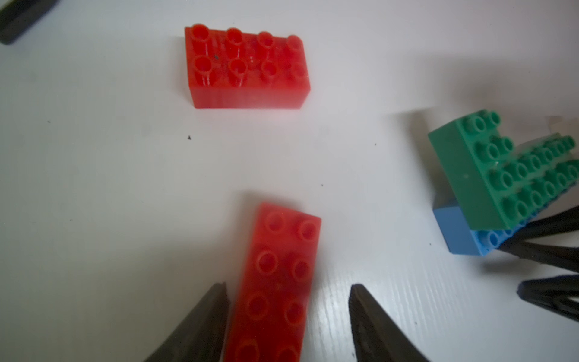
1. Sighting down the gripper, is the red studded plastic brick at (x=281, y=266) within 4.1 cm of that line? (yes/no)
yes
